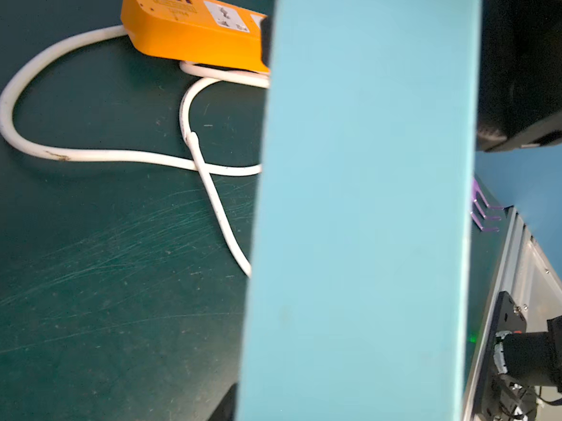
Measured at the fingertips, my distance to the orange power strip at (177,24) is 247 mm.
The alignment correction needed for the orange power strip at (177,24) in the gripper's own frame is 107 mm to the left and 89 mm up.
